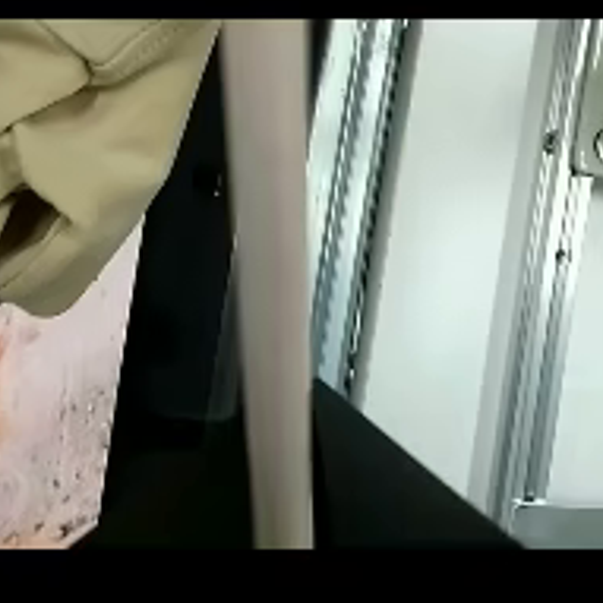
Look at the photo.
Looking at this photo, is the spot at pixel <591, 509> farther from the camera than the spot at pixel <213, 282>? (yes/no)
Yes
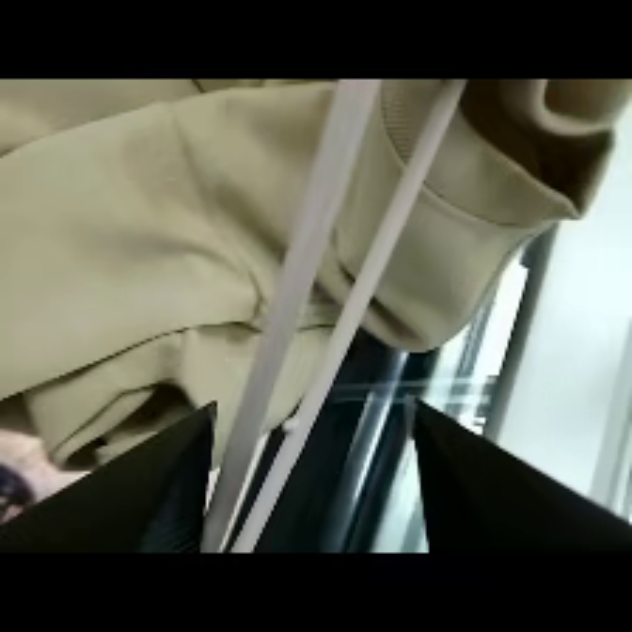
Looking at this photo, is the spot at pixel <66, 289> farther from the camera than the spot at pixel <602, 481>? (yes/no)
No
